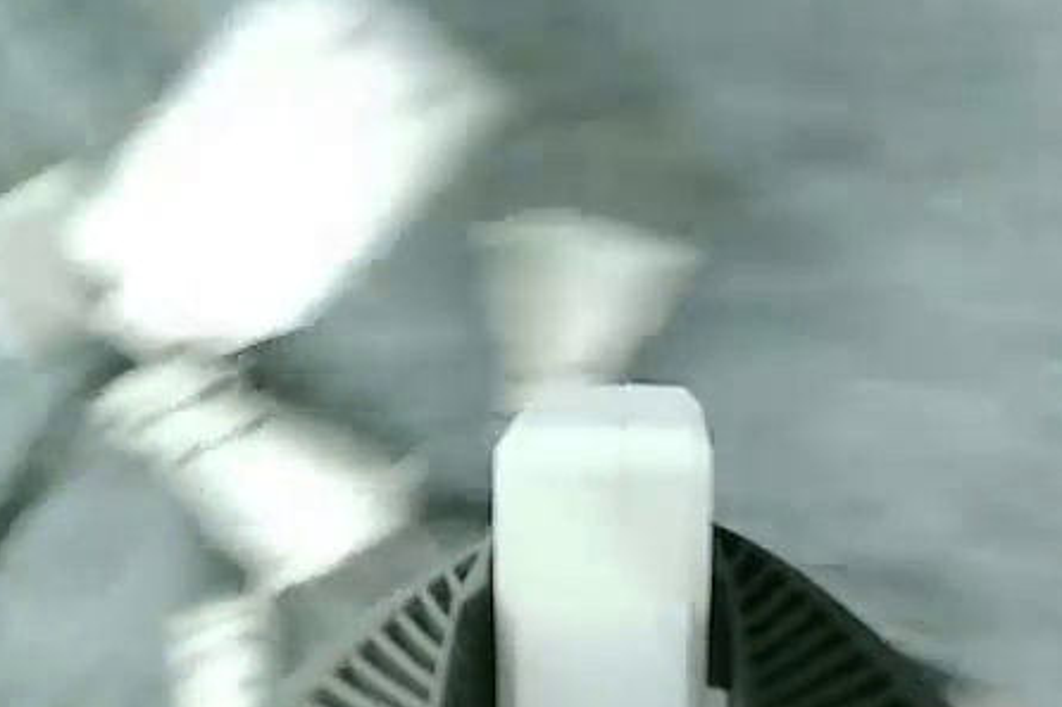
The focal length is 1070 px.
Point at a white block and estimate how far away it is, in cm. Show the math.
Location: (601, 470)
Edges: (498, 651), (706, 651)
Size in the image = 706 − 498 = 208 px
Actual size ≈ 2.2 cm
Depth = focal length × actual size / size in the image = 1070 × 2.2 / 208 = 11.3 cm
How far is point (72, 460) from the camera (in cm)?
17.5
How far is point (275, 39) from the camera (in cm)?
16.9
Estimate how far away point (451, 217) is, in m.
0.174
